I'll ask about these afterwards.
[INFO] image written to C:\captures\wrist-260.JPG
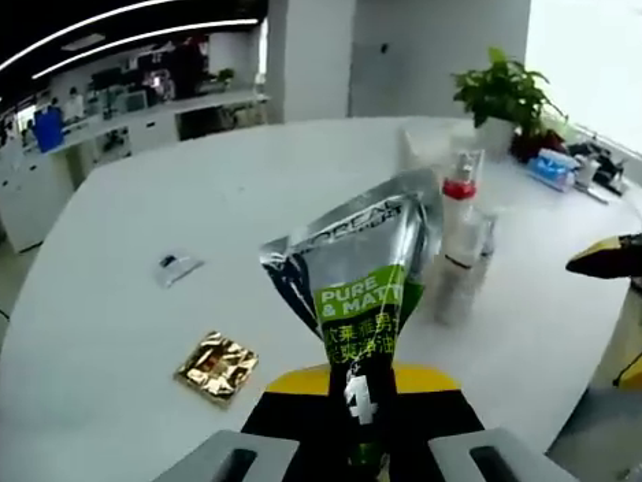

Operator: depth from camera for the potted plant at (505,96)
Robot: about 673 mm
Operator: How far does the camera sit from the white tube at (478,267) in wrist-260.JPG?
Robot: about 234 mm
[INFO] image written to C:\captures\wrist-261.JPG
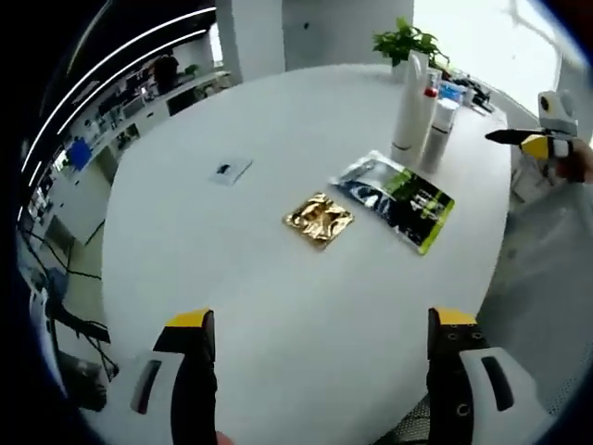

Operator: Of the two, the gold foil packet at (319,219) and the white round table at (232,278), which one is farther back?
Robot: the gold foil packet
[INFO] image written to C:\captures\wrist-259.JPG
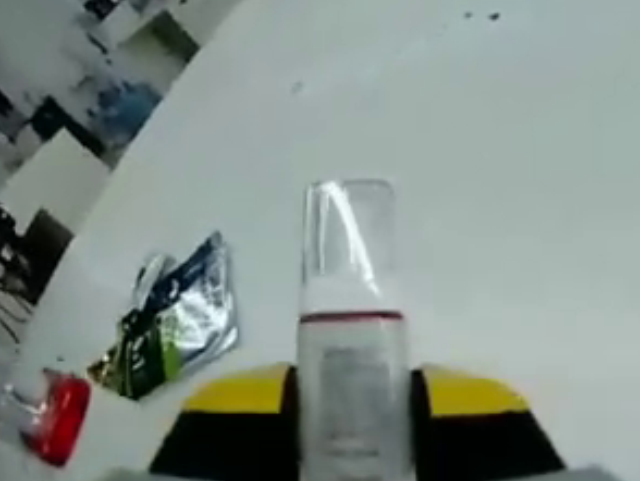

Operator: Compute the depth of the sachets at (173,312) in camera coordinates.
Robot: about 372 mm
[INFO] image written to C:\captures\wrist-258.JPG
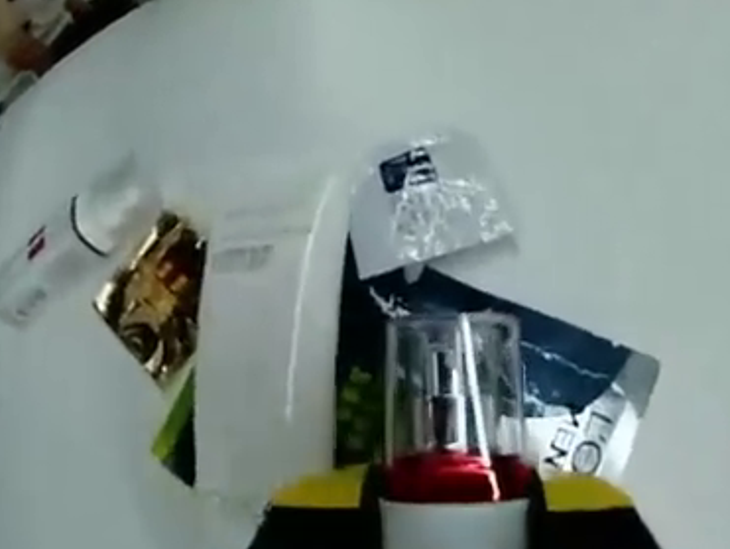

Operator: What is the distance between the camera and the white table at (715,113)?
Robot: about 165 mm
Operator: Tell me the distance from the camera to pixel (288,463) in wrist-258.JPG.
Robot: about 103 mm
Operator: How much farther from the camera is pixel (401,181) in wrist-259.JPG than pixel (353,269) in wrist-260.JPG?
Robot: 164 mm
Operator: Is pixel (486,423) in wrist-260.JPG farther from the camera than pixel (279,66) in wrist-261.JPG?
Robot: no
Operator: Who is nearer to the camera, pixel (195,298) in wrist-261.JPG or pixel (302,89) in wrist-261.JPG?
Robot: pixel (195,298) in wrist-261.JPG
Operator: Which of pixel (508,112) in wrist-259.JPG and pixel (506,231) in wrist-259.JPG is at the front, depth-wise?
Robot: pixel (506,231) in wrist-259.JPG
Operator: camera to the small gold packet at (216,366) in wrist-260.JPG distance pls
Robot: about 233 mm
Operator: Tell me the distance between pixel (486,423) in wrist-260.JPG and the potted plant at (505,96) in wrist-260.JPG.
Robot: about 887 mm
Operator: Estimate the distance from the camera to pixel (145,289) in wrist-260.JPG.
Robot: about 312 mm
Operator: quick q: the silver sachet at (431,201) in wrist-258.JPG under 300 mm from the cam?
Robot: yes
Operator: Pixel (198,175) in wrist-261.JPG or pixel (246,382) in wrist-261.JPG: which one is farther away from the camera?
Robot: pixel (198,175) in wrist-261.JPG
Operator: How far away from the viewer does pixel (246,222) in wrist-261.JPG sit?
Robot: about 235 mm
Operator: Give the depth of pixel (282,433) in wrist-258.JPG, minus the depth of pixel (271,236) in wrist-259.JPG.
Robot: -242 mm
